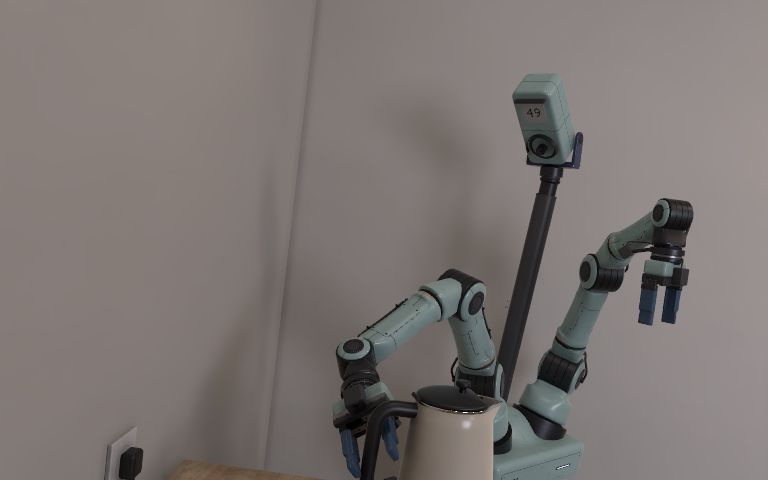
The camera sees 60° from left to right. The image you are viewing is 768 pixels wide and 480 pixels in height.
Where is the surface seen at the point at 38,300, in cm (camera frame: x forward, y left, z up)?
(74.0, 38.2, -6.7)

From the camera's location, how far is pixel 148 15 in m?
0.924

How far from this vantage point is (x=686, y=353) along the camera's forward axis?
6.755ft

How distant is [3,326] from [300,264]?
1441 millimetres

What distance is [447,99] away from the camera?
206.5 cm

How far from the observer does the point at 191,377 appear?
1.308 m

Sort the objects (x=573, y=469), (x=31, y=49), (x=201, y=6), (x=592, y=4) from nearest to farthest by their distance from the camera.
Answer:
(x=31, y=49)
(x=201, y=6)
(x=573, y=469)
(x=592, y=4)

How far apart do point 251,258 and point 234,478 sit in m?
0.578

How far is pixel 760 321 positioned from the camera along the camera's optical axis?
204.1 cm

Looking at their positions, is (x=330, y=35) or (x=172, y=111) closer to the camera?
(x=172, y=111)

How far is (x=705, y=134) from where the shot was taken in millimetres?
2024

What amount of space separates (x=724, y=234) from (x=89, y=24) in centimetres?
188.1

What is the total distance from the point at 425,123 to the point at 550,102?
1.969 feet

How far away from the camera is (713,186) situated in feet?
6.660

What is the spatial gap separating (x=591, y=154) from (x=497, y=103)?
32.7 cm

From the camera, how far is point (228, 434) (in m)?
1.651

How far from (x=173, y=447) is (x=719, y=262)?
165.3 centimetres

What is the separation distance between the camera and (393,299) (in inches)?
82.89

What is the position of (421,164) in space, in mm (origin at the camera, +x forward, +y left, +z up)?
(2080, -117, 235)

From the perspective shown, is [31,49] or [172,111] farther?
[172,111]

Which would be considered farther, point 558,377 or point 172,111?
point 558,377

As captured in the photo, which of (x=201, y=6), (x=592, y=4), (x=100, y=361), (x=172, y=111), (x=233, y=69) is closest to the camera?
(x=100, y=361)

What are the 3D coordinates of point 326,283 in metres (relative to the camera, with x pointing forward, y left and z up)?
(2.116, 0.182, -0.138)
